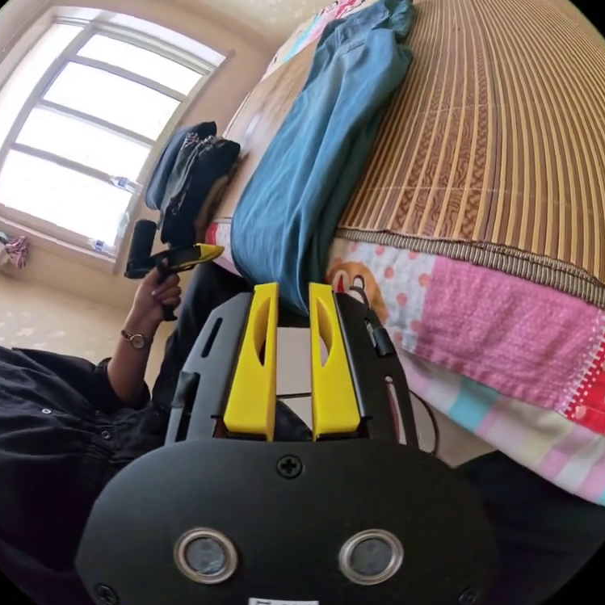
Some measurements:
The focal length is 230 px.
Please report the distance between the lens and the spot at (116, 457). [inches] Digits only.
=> 7.9
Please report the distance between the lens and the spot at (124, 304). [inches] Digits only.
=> 55.1
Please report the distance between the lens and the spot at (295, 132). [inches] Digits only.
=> 13.4
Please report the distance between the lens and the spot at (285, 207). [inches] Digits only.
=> 11.1
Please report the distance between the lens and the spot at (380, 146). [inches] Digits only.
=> 8.0
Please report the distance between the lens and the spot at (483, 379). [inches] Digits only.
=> 4.7
